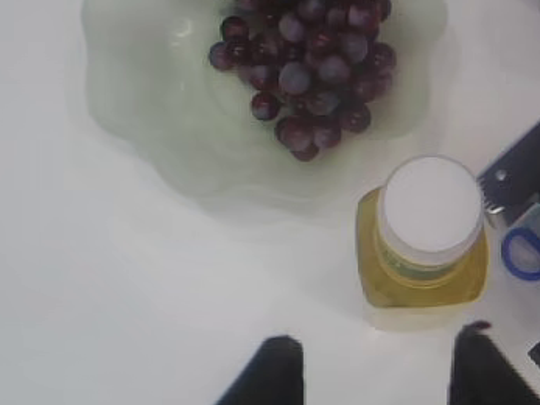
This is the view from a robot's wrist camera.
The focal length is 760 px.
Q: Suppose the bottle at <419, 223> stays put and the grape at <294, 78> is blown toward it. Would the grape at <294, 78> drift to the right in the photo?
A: yes
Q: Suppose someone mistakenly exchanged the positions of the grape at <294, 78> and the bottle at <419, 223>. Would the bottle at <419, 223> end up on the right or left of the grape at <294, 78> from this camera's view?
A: left
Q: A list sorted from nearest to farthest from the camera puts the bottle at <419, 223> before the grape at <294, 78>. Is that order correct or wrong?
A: correct
